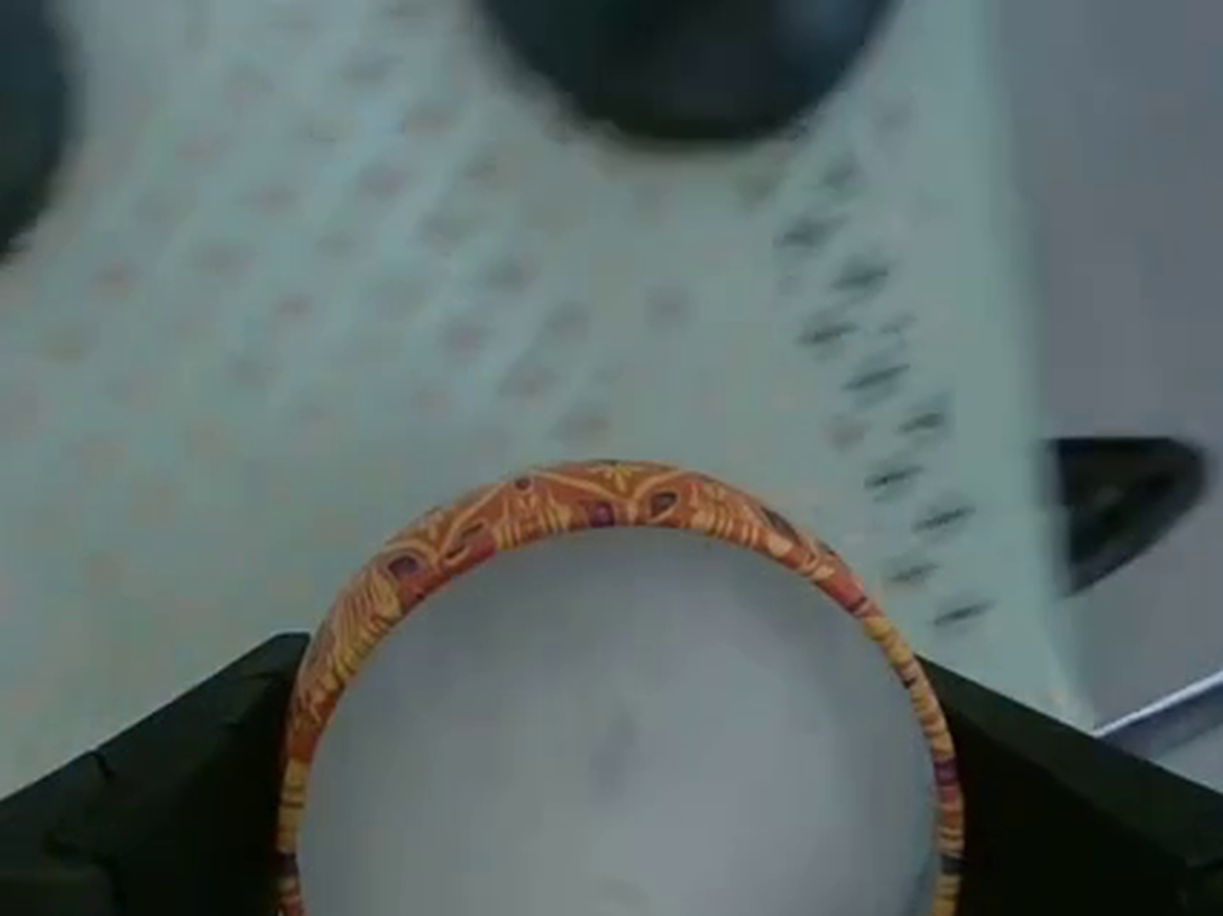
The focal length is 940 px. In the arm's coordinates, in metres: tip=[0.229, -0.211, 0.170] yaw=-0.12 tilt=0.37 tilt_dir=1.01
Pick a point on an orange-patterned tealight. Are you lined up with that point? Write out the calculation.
Orange-patterned tealight: at (612, 753)
Spot straight below the gripper: (587, 677)
Gap right in the image ≈ -0.005 m, ignoring height (the point only appears right of the landing spot because of the viewpoint)
Gap up in the image ≈ -0.002 m
Image right, in the arm's axes = (cos(yaw), sin(yaw)) = (cos(-0.12), sin(-0.12)) = (0.993, -0.120)
Image up, in the arm's axes = (-sin(yaw), cos(yaw)) = (0.120, 0.993)
Move = gap right × image right + gap up × image up = -0.005 × (0.993, -0.120) + (-0.002) × (0.120, 0.993) = (-0.005, -0.001) m
New position = tip + move = (0.229, -0.211) + (-0.005, -0.001) = (0.224, -0.212) m
Distance to move = √((-0.005)² + (-0.001)²) = 0.005 m
Lined up (within 0.02 m)? 0.005 < 0.02, so yes
